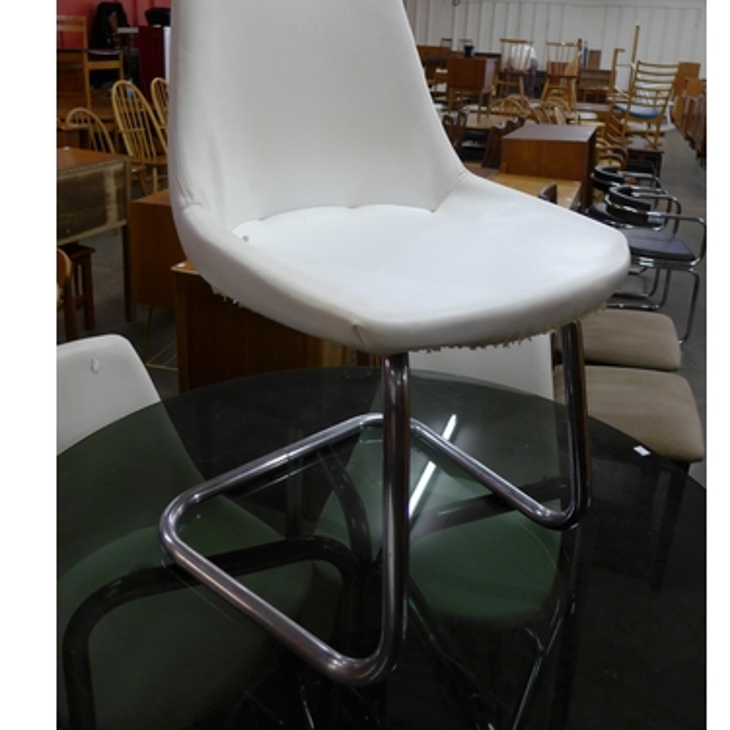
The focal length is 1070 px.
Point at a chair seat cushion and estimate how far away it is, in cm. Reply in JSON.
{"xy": [415, 269], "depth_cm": 110.1}
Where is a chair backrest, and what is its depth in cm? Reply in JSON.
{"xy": [302, 69], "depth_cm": 135.2}
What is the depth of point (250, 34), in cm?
129.0
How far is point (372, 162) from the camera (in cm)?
142.7
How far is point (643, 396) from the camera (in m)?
1.933
